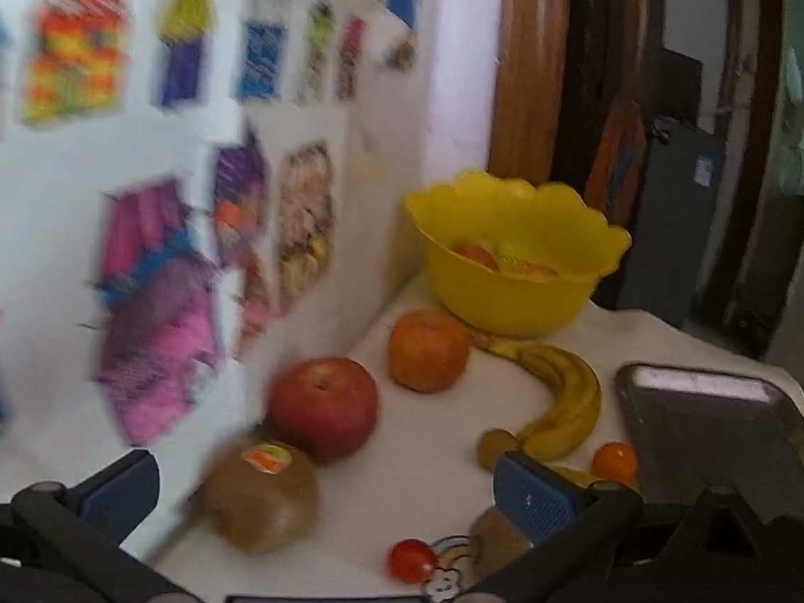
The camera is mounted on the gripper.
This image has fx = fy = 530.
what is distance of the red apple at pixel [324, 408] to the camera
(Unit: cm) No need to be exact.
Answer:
30 centimetres
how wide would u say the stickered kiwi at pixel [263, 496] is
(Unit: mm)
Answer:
60 millimetres
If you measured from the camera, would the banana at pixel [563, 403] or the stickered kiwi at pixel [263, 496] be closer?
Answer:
the stickered kiwi
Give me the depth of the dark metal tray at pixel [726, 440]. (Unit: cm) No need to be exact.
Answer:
34 centimetres
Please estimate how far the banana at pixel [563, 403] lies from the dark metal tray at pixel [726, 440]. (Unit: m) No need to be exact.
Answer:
0.17 metres
